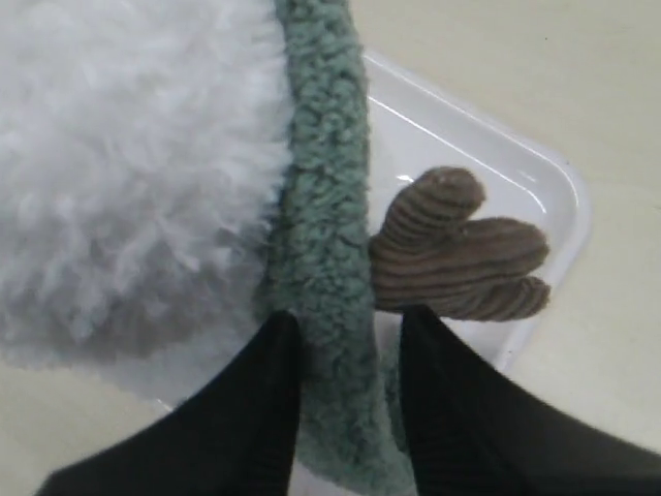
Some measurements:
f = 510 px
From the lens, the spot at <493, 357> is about 0.239 meters away.
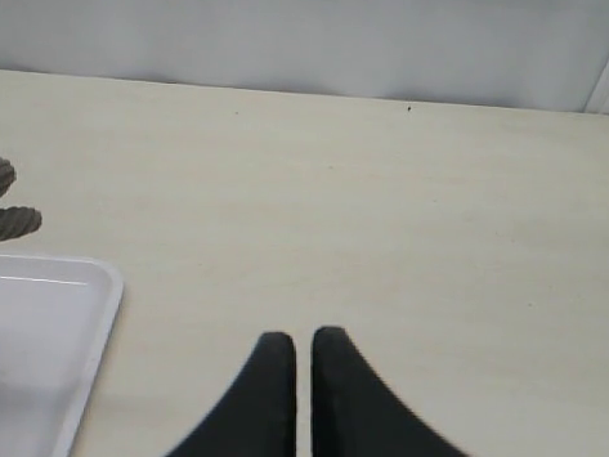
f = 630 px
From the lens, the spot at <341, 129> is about 0.663 meters away.
